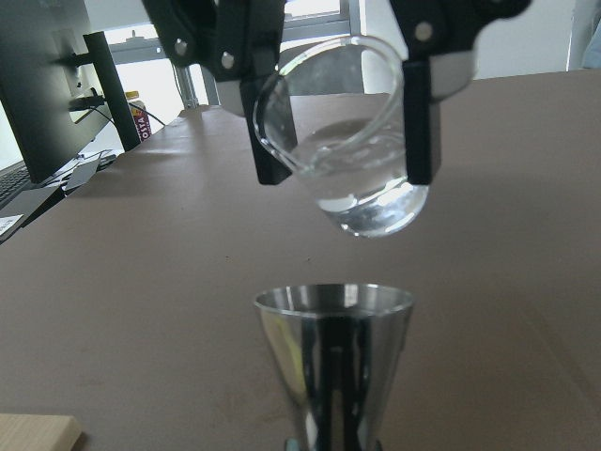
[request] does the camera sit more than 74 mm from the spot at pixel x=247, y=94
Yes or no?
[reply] yes
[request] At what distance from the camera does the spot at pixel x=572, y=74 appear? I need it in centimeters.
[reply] 102.3 cm
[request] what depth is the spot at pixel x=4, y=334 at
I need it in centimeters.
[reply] 42.1 cm
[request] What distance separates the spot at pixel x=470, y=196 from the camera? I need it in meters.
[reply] 0.545 m
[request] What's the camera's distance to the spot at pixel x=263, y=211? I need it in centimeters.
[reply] 58.4 cm
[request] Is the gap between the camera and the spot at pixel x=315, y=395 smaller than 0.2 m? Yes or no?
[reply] yes
